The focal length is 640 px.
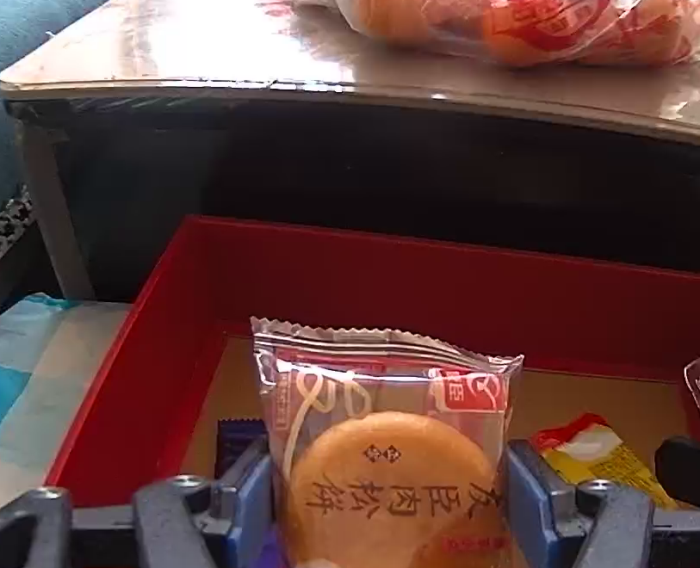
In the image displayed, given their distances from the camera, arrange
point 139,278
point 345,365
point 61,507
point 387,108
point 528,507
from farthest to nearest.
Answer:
point 139,278 → point 387,108 → point 345,365 → point 528,507 → point 61,507

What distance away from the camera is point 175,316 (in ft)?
0.94

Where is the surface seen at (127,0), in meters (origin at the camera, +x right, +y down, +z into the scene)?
(-0.143, -0.180, 0.362)

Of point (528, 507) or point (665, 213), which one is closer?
point (528, 507)

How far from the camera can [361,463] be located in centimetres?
13.0

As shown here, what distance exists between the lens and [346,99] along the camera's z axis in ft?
0.82

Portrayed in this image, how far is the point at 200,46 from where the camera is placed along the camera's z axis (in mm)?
287

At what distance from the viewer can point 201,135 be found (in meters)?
0.28

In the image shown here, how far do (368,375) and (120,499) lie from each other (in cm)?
14.9

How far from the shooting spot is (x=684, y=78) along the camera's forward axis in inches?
11.18

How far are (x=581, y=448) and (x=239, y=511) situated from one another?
201mm

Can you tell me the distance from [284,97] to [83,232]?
0.15 meters

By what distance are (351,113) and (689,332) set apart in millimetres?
203

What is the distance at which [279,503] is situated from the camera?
13.3cm

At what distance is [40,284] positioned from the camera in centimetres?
38.0

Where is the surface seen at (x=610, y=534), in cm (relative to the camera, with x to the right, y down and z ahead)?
(3.7, 3.6, 8.1)

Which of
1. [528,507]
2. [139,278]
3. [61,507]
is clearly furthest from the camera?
[139,278]

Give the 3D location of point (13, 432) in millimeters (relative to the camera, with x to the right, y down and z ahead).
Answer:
(-168, 72, 281)

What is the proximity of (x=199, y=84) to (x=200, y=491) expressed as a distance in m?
0.19

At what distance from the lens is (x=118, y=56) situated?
0.920 feet

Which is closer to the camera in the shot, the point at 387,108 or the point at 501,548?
the point at 501,548

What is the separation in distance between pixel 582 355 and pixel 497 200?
9.7 centimetres

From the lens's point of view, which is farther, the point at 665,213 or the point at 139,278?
the point at 139,278
